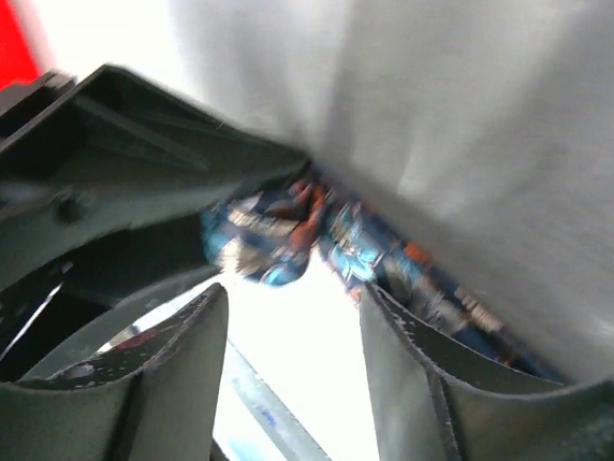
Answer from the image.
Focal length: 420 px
Question: How far away from the viewer does the surface at (446,276) sit? Tell me briefly.
Answer: Estimated at 132 mm.

Question: Estimate the distance between the camera and the surface at (588,341). Answer in a sentence.
Answer: That's 105 mm.

Question: Not the pixel distance, the real one: how far is the surface at (258,334) from the surface at (446,276)? Answer in a sentence.
Answer: I'd say 204 mm.

Question: camera to the surface at (560,42) distance pls
Tell me briefly.
Answer: Close to 79 mm.

Question: Based on this photo, what's the distance between the surface at (324,298) and the surface at (244,89)? Tell me briefly.
Answer: Roughly 100 mm.

Question: which one is more distant the surface at (244,89) or the surface at (324,298)
Answer in a sentence.
Answer: I think the surface at (324,298).

